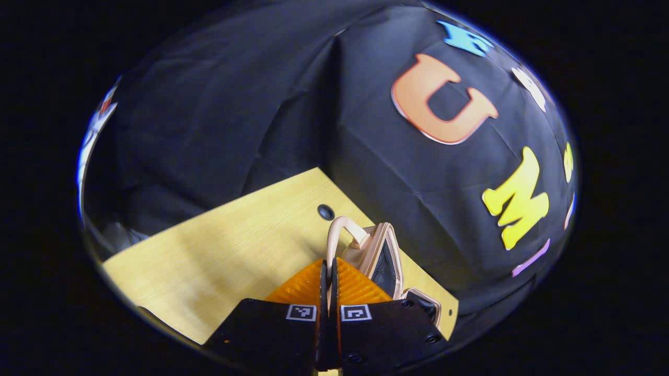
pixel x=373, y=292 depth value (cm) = 8.3
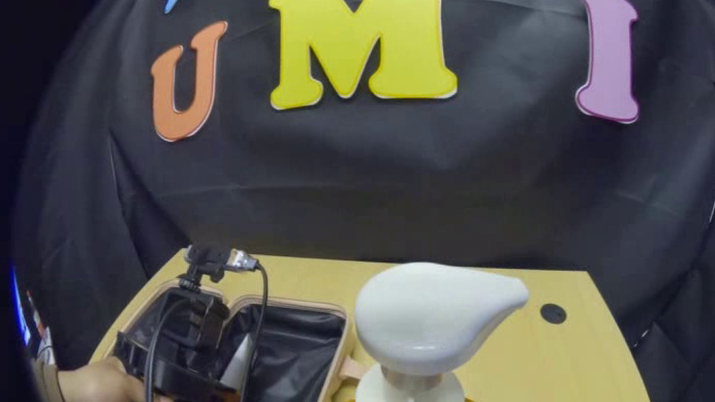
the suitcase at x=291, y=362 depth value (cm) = 41.2
